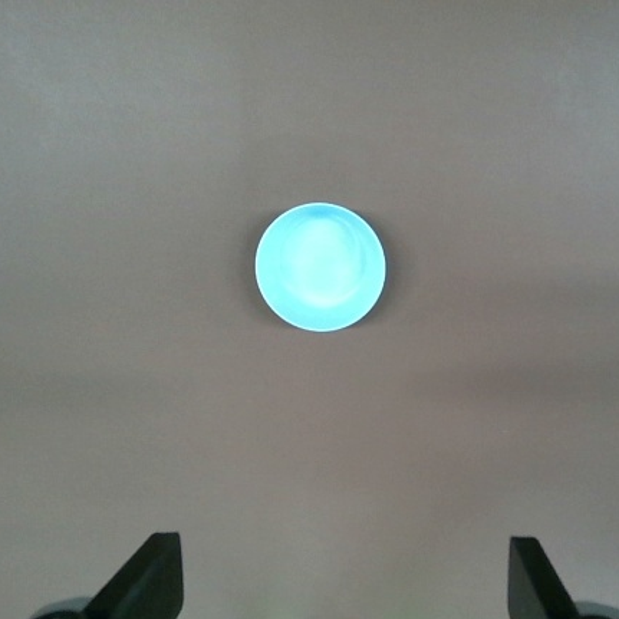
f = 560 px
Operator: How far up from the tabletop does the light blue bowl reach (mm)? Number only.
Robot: 29
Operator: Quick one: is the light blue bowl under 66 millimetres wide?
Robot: no
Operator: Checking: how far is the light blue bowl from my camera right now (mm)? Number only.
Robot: 556
